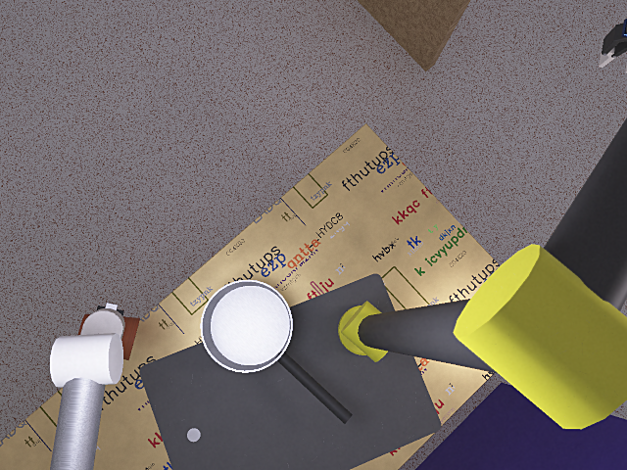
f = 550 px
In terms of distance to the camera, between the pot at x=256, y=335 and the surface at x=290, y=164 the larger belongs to the surface at x=290, y=164.
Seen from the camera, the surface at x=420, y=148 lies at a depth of 2.12 m.
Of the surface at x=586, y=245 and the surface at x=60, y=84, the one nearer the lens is the surface at x=586, y=245.
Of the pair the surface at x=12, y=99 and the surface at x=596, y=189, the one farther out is the surface at x=12, y=99.
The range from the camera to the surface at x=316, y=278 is 1.14 m.
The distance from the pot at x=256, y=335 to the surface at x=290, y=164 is 1.08 m.
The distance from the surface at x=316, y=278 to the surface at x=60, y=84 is 1.51 m.
